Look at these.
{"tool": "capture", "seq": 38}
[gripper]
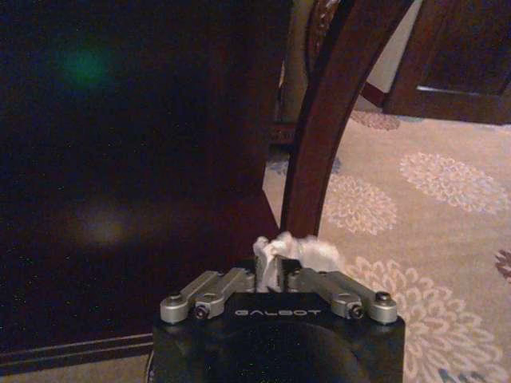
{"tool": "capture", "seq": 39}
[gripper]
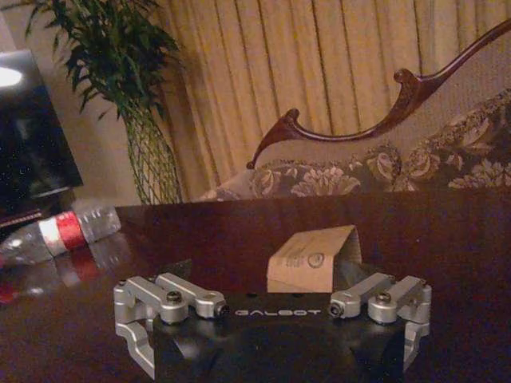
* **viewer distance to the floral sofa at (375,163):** 135.3 centimetres
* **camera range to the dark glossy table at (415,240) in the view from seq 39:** 33.0 centimetres
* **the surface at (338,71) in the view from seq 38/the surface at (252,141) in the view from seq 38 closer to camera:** the surface at (338,71) in the view from seq 38
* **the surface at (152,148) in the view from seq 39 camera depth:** 211.4 centimetres
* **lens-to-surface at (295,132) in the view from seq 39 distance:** 171.6 centimetres
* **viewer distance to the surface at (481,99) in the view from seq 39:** 120.3 centimetres
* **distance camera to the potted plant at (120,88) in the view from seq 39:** 193.1 centimetres
